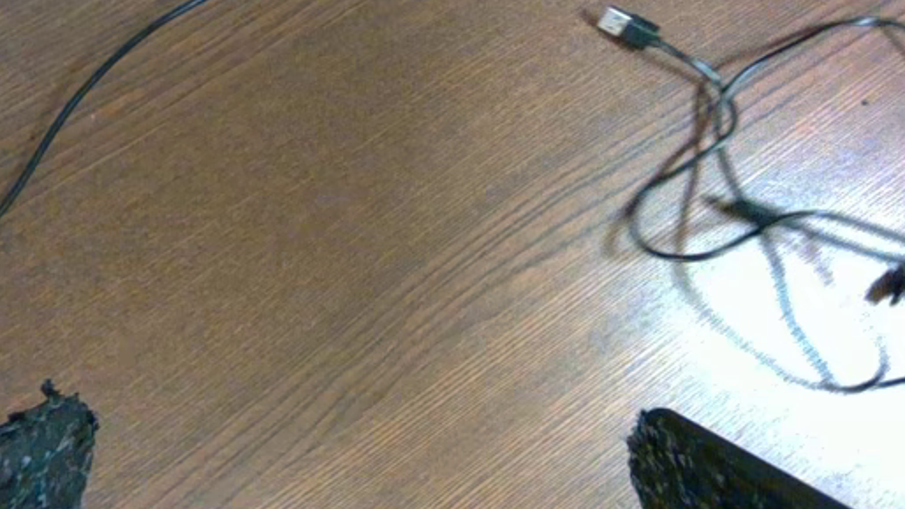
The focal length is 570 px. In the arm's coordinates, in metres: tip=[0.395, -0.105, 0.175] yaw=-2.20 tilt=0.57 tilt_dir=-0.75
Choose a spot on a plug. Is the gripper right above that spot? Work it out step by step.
Plug: pixel (638, 30)
Spot straight below the gripper: (341, 344)
Gap right in the picture ≈ 0.156 m
Gap up in the picture ≈ 0.167 m
Picture right, in the arm's axes = (cos(yaw), sin(yaw)) = (cos(-2.20), sin(-2.20)) = (-0.589, -0.808)
Picture up, in the arm's axes = (-sin(yaw), cos(yaw)) = (0.808, -0.589)
Move = gap right · picture right + gap up · picture up = 0.156 · (-0.589, -0.808) + 0.167 · (0.808, -0.589) = (0.043, -0.224) m
New position = tip + move = (0.395, -0.105) + (0.043, -0.224) = (0.438, -0.329) m
Length of the move = √(0.043² + (-0.224)²) = 0.228 m
Lined up (within 0.02 m)? 0.228 ≥ 0.02, so no
